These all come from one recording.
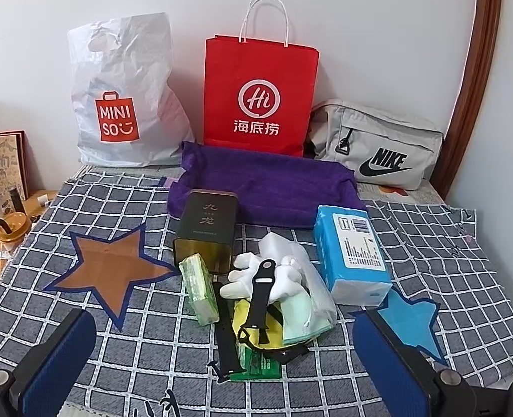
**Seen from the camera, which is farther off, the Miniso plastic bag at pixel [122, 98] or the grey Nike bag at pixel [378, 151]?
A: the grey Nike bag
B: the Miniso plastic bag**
A

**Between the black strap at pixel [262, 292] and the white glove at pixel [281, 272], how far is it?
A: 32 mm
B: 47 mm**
A

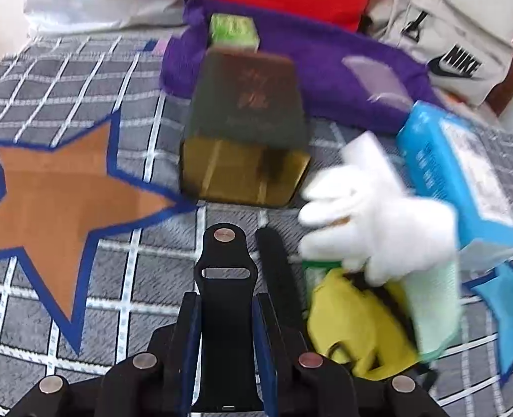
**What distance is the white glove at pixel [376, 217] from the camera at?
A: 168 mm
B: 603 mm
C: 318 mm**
A

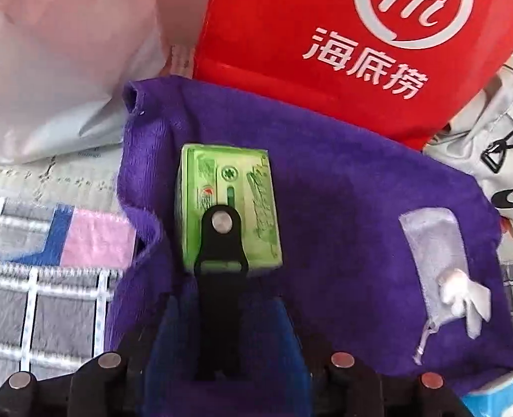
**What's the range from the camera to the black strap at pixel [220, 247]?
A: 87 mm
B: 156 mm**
B

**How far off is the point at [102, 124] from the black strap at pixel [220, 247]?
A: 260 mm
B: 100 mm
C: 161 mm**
B

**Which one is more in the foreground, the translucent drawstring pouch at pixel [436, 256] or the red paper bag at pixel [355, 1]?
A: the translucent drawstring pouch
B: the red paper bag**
B

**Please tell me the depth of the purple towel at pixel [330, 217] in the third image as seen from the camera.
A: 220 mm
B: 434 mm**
A

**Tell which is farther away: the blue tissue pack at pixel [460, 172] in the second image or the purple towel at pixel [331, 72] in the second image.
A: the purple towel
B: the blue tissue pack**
A

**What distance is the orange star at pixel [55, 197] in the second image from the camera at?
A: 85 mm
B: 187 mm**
B

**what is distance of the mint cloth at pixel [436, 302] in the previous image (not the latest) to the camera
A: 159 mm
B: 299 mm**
A

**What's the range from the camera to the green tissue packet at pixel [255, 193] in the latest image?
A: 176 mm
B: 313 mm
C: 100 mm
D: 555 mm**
A

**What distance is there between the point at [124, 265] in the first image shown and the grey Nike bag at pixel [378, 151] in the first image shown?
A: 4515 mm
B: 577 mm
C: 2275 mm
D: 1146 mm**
B

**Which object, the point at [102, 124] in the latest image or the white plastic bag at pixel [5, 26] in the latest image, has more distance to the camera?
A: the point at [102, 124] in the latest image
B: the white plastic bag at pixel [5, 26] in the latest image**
A

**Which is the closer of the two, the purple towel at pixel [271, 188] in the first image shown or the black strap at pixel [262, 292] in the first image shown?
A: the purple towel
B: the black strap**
B

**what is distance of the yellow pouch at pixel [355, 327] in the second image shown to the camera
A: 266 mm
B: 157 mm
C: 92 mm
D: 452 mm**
B

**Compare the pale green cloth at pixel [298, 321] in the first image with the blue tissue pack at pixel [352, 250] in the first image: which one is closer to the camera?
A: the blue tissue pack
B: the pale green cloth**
B

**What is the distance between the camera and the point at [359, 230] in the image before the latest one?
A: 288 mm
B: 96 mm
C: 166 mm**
C

